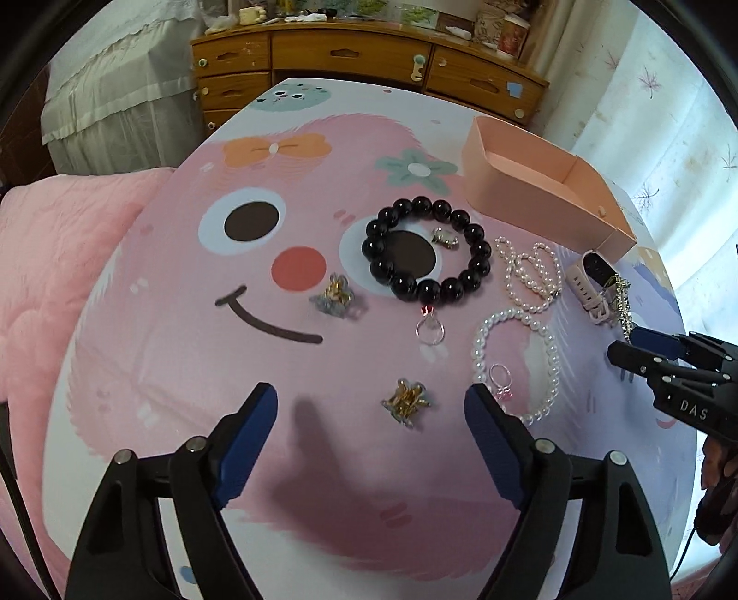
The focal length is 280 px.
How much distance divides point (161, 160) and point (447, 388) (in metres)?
1.326

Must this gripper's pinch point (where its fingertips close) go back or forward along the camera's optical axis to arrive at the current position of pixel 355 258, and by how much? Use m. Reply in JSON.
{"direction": "forward", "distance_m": 0.047}

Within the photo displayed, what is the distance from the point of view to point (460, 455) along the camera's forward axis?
0.130m

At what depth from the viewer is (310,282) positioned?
0.166 metres

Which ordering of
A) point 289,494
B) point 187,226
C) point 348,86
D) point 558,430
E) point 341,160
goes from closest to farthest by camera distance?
point 289,494
point 558,430
point 187,226
point 341,160
point 348,86

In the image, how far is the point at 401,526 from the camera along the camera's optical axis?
4.37 inches

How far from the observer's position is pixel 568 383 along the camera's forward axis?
154mm

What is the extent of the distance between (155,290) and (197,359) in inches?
2.53

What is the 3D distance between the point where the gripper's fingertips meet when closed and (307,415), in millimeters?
33

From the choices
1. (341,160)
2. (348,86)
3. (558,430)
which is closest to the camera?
(558,430)

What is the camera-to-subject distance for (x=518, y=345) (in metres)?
0.163

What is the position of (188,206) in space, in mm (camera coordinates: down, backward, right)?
(-87, -187, -146)

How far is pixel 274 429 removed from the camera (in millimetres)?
127

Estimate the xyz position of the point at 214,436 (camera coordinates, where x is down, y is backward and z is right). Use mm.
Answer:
(38, -72, -47)

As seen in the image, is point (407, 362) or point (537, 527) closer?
point (537, 527)

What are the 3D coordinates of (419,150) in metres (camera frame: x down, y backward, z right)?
(-0.164, -0.249, 0.052)

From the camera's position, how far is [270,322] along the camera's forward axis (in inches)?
5.99

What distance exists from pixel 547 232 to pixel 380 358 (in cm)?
18.9

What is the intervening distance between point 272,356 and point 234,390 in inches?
1.11

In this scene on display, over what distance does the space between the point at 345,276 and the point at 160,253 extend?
14.0 cm

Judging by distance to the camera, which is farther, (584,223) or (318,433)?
(584,223)

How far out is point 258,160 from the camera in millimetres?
217

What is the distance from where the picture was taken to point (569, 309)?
18.2cm

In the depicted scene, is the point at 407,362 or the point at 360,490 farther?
the point at 407,362

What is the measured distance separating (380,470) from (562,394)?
12.8cm

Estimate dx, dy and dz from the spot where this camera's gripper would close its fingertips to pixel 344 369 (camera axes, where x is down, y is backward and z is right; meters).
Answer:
(-0.006, -0.015, -0.011)

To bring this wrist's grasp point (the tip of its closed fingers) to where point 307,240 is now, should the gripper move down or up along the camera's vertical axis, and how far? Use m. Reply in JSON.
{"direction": "up", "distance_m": 0.082}
